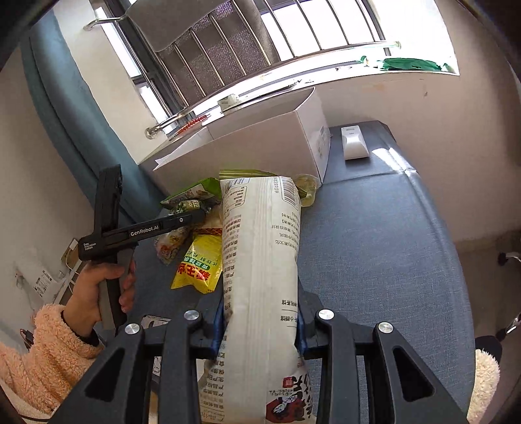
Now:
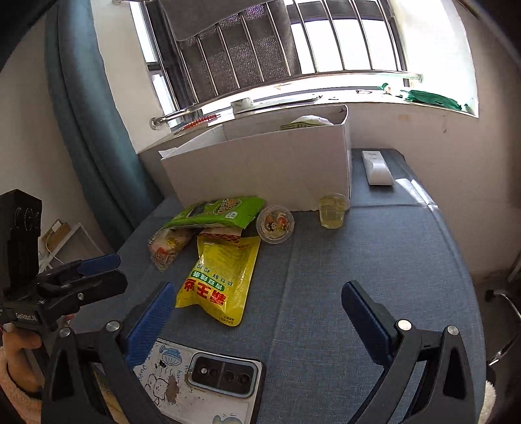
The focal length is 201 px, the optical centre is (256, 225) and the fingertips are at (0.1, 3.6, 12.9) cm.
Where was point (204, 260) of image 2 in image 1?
[193, 247]
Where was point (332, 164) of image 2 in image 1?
[296, 148]
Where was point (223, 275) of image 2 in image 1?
[209, 257]
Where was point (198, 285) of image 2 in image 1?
[187, 267]
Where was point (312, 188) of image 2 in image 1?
[283, 173]
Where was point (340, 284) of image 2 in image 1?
[309, 256]
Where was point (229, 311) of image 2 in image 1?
[211, 284]
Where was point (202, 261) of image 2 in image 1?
[191, 248]
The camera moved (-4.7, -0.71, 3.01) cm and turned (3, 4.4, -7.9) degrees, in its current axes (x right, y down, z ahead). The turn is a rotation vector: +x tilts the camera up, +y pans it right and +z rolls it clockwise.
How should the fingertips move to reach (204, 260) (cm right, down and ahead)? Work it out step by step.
Match in image 1: (193, 247)
Lens distortion: small
Without the rotation = (193, 247) rotated by (-3, -4.4, 7.9) degrees = (172, 248)
Parallax in x = 172 - 204 = -32 px
Pixels from centre = 172 - 256 = -84 px
Depth = (focal length * move right - pixels from centre * move ahead) / parallax = (201 * (-4.7) - (-84) * 3.01) / (-32) = (-944.7 - (-252.84)) / (-32) = -691.86 / (-32) = 21.6 cm
Right of the camera: about -5.8 cm
Down from the camera: about 3.9 cm
From the fingertips = (right, down, depth) - fingertips = (-5.8, 3.9, 21.6) - (0.1, 3.6, 12.9) = (-5.9, 0.3, 8.7) cm
Is that point where the fingertips would close? no
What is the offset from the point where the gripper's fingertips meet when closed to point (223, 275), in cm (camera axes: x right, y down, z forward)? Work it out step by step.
Match in image 1: (209, 257)
Lens distortion: small
Without the rotation = (209, 257) rotated by (-3, -4.4, 7.9) degrees = (187, 261)
Parallax in x = 187 - 223 = -36 px
Pixels from centre = 187 - 256 = -69 px
Depth = (focal length * move right - pixels from centre * move ahead) / parallax = (201 * (-4.7) - (-69) * 3.01) / (-36) = (-944.7 - (-207.69)) / (-36) = -737.01 / (-36) = 20.5 cm
Right of the camera: about -3.5 cm
Down from the camera: about 5.2 cm
From the fingertips = (right, down, depth) - fingertips = (-3.5, 5.2, 20.5) - (0.1, 3.6, 12.9) = (-3.6, 1.6, 7.6) cm
Is that point where the fingertips would close? no
